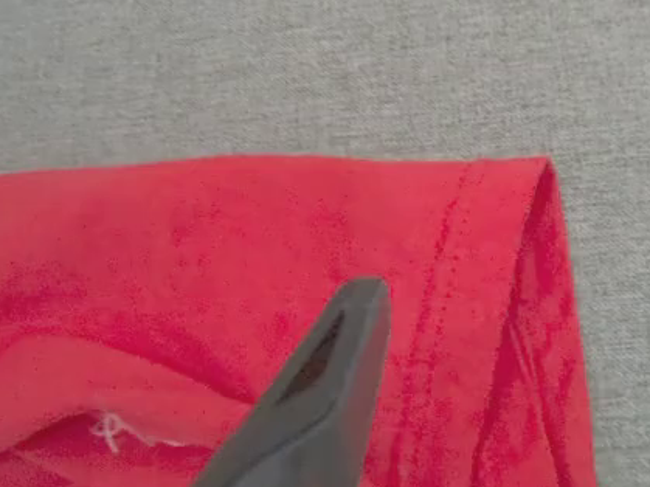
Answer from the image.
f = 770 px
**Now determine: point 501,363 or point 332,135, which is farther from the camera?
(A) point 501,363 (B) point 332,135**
(B) point 332,135

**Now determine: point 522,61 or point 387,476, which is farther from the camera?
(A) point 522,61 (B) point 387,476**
(A) point 522,61

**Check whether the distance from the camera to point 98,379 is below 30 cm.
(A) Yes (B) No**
(A) Yes

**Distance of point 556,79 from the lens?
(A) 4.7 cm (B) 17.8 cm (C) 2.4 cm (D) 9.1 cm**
(B) 17.8 cm

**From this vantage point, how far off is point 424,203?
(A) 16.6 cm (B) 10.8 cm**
(A) 16.6 cm

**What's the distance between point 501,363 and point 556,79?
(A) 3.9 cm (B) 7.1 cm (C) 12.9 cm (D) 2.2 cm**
(B) 7.1 cm

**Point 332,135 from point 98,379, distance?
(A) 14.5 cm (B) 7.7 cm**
(B) 7.7 cm

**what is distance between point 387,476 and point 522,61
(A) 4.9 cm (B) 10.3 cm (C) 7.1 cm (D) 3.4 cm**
(B) 10.3 cm

